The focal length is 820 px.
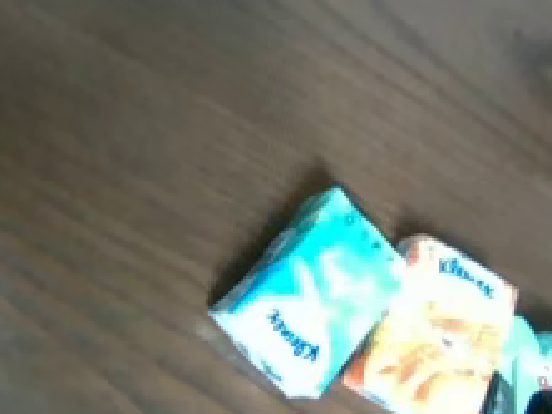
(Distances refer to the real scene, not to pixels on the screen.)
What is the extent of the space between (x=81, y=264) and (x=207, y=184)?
0.068 metres

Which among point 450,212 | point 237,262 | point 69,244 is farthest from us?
point 450,212

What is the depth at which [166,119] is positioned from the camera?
0.364m

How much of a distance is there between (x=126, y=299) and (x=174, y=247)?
0.031m

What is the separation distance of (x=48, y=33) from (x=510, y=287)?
0.770 ft

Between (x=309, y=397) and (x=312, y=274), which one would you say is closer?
(x=312, y=274)

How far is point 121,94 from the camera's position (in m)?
0.356

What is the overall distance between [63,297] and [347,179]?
0.147 meters

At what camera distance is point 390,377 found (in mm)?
361

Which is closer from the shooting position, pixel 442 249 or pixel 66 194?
pixel 66 194

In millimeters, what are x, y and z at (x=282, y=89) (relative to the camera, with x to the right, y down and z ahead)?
(1, -56, 392)

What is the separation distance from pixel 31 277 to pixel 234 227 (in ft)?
0.309

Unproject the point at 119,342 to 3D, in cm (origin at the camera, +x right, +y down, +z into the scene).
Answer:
(-6.6, 5.6, 33.7)

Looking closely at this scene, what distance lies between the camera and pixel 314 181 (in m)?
0.391

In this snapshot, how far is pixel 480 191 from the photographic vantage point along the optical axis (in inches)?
16.99

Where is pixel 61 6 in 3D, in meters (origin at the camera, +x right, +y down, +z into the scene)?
(-0.096, -0.090, 0.351)

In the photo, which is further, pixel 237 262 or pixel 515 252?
pixel 515 252

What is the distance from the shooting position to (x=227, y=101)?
379mm

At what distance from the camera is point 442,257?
38.0 centimetres

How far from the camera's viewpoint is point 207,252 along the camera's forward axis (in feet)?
1.185

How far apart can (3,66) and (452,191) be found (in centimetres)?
22.6

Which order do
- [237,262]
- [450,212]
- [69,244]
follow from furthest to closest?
1. [450,212]
2. [237,262]
3. [69,244]

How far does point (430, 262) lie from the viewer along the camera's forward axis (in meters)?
0.378
